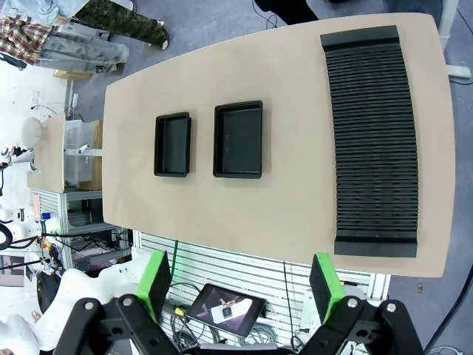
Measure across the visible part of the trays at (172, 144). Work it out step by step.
Real span: about 19.0 cm
Opposite edges: (171, 176), (173, 114)
Span in the image = sqrt((173 - 171)^2 + (176 - 114)^2) = 62 px
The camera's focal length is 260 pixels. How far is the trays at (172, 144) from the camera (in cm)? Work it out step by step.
Distance from the camera = focal length * real span / span in the image = 260 * 19.0 / 62 = 79.7 cm
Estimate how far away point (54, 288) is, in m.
1.539
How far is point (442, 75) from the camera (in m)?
0.409
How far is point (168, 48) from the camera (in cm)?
196.7
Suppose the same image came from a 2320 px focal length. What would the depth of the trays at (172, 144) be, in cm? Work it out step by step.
Distance from the camera = focal length * real span / span in the image = 2320 * 19.0 / 62 = 711.0 cm
